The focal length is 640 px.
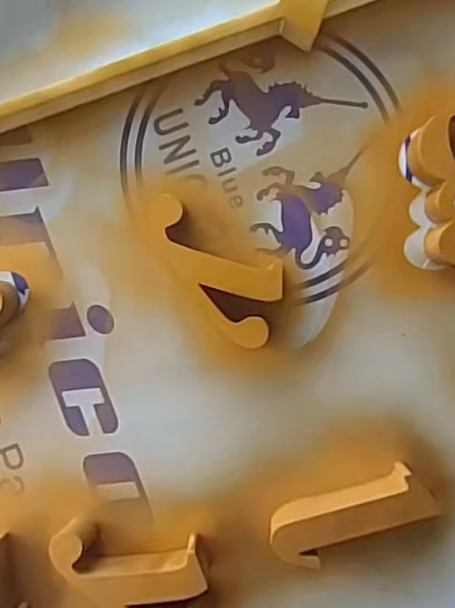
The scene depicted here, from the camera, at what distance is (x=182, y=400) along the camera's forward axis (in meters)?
0.55

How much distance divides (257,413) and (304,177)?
20.2cm

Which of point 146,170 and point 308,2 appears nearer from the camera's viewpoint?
point 308,2

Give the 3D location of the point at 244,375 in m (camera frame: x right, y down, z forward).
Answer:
(0.014, 0.058, 0.538)

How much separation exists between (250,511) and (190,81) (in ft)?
1.20

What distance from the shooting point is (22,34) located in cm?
54.6

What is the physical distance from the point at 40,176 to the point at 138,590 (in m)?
0.34

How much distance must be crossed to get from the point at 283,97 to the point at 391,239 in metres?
0.15

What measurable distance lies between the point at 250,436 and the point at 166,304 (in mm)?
130

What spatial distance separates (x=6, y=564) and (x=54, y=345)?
187 millimetres

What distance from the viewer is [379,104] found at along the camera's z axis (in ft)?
1.74

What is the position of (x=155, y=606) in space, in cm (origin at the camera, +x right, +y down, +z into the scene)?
(-5.5, 23.1, 51.6)

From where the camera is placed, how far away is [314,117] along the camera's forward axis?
1.759 ft

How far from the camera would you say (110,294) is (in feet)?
1.79

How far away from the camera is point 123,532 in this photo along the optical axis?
55.3 centimetres

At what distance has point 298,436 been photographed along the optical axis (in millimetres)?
540

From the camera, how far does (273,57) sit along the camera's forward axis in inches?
21.04

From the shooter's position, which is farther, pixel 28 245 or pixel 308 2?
pixel 28 245

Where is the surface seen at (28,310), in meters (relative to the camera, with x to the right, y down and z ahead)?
(-0.171, 0.004, 0.553)

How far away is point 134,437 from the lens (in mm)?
550

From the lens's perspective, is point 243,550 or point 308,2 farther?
point 243,550
